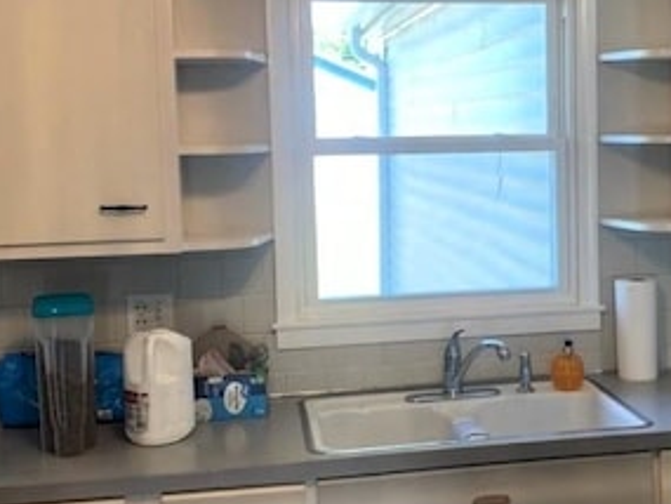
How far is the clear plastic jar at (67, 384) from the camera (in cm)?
264.3
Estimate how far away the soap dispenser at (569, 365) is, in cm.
313.7
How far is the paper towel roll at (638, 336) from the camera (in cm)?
319.3
